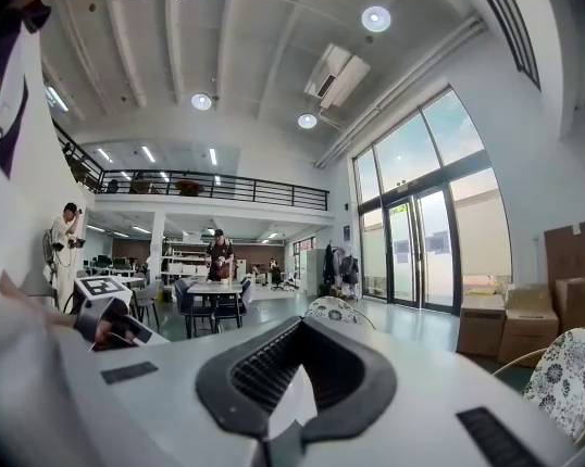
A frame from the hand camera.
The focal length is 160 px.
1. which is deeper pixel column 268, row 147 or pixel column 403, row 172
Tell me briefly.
Pixel column 268, row 147 is deeper.
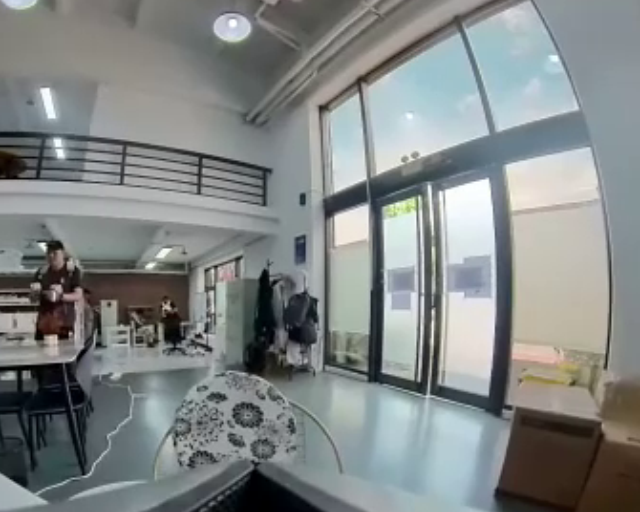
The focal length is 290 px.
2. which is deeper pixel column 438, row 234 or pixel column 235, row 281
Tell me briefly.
Pixel column 235, row 281 is deeper.
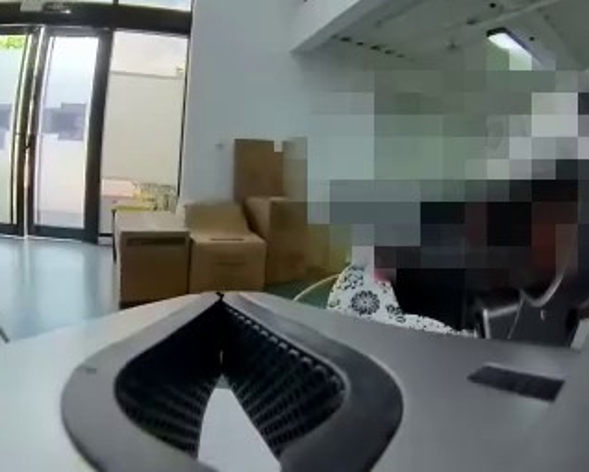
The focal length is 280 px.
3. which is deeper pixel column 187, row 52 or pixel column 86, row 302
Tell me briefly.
Pixel column 187, row 52 is deeper.
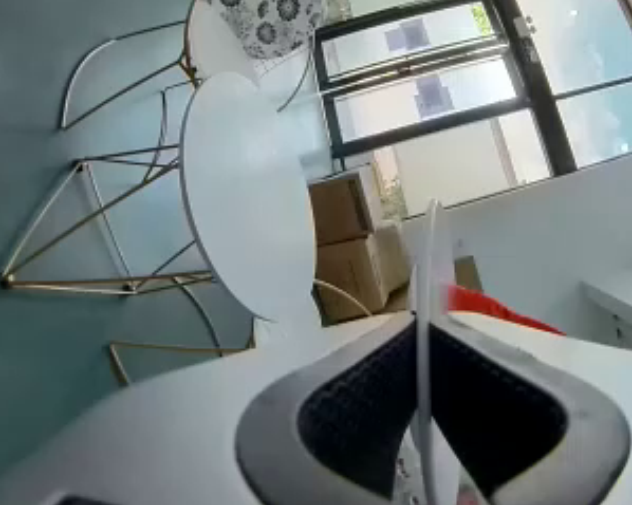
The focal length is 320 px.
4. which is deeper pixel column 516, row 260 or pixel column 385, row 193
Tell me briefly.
Pixel column 385, row 193 is deeper.
